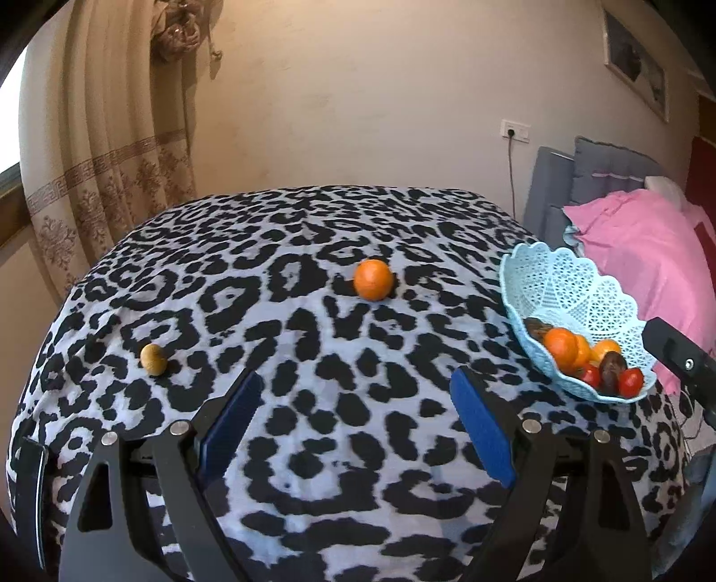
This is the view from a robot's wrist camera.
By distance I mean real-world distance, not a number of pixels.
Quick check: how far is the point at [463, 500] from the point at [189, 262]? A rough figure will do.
377 mm
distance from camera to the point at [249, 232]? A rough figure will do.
370 mm
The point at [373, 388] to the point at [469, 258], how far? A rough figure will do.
230 mm
